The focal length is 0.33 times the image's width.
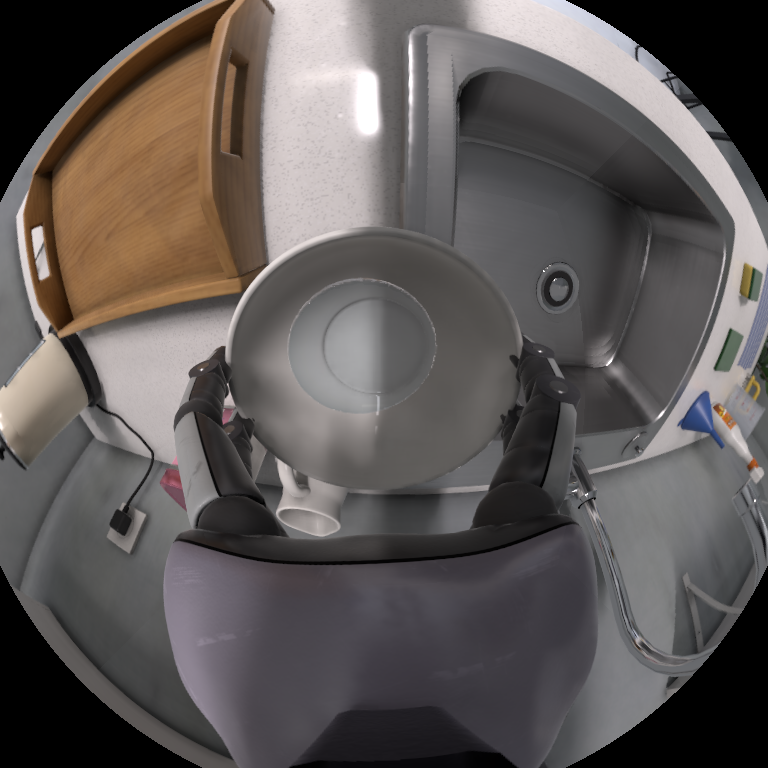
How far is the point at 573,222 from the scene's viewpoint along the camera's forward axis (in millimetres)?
259

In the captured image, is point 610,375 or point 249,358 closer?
point 249,358

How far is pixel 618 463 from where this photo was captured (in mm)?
343

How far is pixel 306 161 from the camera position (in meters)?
0.123

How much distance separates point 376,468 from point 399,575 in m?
0.146

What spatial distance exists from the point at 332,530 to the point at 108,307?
341 mm

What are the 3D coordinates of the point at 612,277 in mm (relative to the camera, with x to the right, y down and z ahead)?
(407, -190, 298)

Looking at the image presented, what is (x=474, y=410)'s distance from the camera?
5.93 inches

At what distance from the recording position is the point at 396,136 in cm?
11.4

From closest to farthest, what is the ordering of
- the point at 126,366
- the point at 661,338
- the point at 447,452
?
the point at 447,452 → the point at 126,366 → the point at 661,338

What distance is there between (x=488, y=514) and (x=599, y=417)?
41.8 cm

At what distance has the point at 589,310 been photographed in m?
0.342

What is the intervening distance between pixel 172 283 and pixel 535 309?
1.562ft

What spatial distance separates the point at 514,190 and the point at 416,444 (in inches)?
13.88

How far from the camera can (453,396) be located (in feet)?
0.539

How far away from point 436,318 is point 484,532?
0.132 m

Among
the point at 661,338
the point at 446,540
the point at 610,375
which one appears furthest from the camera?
the point at 610,375

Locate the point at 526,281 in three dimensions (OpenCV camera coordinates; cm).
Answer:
(21.7, -15.6, 32.7)

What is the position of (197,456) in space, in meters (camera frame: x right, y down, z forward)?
(-0.046, 0.018, 0.050)

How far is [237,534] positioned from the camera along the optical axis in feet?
0.114

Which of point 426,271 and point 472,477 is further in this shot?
point 472,477

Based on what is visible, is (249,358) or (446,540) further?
(249,358)

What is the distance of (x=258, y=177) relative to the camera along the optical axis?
0.124 metres
